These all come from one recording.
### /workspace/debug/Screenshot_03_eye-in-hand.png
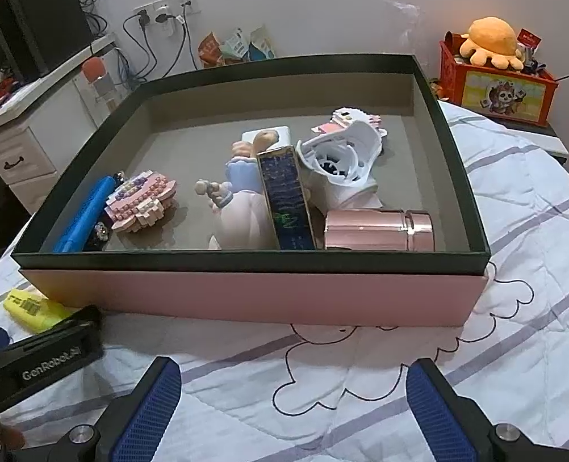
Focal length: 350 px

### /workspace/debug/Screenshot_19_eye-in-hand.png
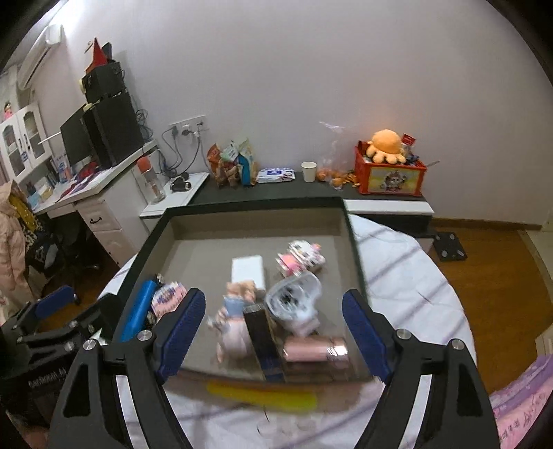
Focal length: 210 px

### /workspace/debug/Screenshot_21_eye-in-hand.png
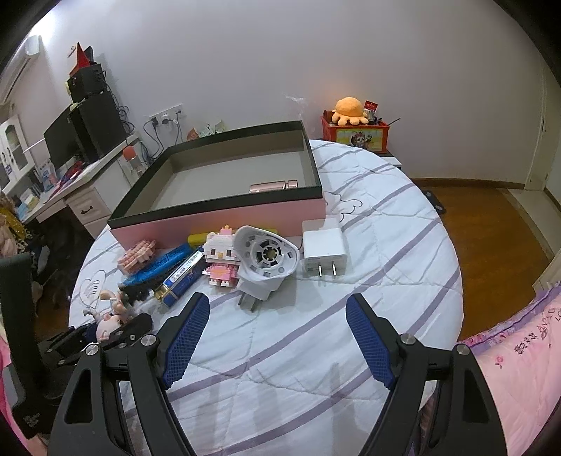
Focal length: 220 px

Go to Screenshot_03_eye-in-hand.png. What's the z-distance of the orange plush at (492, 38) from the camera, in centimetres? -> 71.8 cm
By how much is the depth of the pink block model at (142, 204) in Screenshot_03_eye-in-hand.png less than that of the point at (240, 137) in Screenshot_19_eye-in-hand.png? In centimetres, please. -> 80.5 cm
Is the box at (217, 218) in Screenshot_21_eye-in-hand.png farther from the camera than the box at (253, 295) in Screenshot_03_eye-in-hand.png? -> yes
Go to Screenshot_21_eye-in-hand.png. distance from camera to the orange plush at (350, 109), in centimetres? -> 86.9 cm
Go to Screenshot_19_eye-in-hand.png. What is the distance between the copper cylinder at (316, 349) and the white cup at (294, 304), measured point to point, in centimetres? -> 5.3 cm
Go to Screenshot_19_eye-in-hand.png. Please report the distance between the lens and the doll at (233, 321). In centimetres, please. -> 18.9 cm
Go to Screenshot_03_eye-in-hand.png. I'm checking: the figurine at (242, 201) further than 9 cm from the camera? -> yes
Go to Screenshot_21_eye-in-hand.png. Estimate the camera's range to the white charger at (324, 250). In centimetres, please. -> 19.1 cm
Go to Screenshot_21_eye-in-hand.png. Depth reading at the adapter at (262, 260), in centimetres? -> 18.2 cm
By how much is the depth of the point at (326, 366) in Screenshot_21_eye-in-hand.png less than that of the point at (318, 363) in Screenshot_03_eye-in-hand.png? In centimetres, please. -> 3.1 cm
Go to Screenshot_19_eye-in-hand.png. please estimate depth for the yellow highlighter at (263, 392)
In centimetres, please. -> 15.4 cm
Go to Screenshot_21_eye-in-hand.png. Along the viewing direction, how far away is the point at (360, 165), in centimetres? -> 31.5 cm
